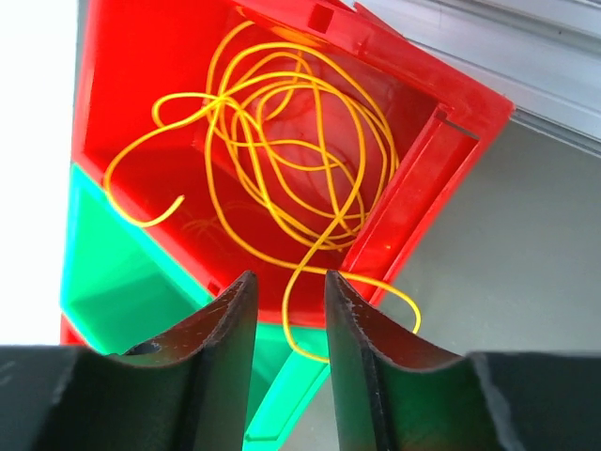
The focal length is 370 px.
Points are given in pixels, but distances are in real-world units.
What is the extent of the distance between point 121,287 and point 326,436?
0.190m

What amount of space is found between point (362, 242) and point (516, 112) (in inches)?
3.41

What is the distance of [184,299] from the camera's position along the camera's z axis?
305 mm

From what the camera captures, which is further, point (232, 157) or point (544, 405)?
point (232, 157)

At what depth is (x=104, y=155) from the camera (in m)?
0.206

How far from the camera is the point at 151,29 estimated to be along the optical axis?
186 mm

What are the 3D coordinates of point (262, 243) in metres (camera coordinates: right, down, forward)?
(-0.021, 0.008, 0.204)

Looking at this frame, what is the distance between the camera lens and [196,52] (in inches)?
8.32

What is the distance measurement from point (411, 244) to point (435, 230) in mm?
32

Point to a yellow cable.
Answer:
(282,154)

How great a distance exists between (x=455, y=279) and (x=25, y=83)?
0.404 m

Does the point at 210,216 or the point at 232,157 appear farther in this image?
the point at 232,157

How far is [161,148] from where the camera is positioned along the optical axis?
23.3 cm

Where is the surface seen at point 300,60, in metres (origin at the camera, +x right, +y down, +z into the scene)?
(0.000, -0.086, 0.189)

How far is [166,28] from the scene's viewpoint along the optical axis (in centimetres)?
19.1

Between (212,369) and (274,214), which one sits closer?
(212,369)

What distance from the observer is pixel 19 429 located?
0.029 m

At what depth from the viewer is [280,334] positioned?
0.558 ft
